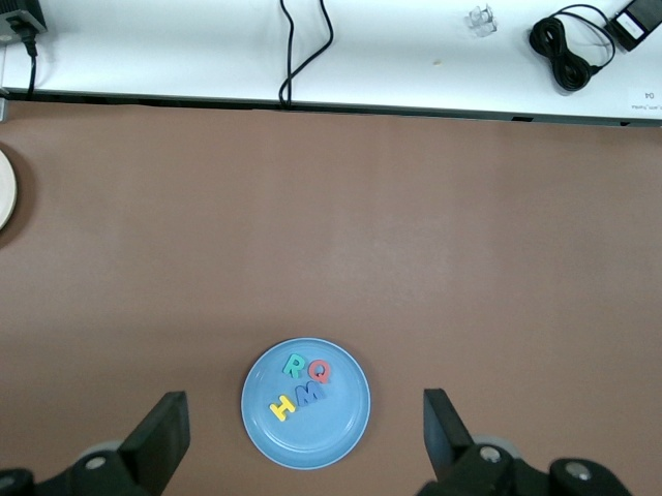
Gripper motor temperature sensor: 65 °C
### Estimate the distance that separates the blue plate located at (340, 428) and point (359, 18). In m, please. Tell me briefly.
0.702 meters or so.

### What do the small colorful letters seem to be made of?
Plastic or foam

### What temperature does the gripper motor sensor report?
The gripper motor sensor reports 65 °C.

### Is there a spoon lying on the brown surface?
No, there isn't

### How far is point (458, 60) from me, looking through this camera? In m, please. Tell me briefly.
0.711 meters, roughly.

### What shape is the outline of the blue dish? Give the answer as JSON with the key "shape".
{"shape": "circle"}

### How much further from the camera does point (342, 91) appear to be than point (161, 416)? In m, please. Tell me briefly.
About 0.571 meters further away.

